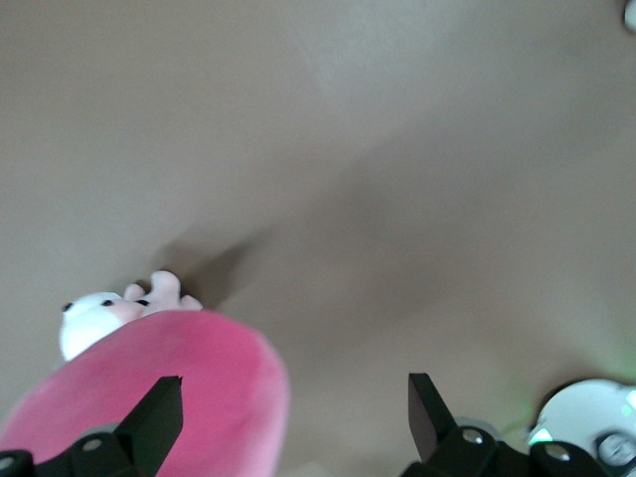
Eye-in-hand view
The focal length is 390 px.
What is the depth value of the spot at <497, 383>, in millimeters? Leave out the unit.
632
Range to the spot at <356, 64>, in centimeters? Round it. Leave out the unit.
48
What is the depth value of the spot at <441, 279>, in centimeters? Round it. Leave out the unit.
57
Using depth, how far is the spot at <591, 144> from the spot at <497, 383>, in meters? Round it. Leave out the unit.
0.39
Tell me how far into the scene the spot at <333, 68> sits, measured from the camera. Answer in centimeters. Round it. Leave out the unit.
48
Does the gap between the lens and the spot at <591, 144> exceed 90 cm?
no
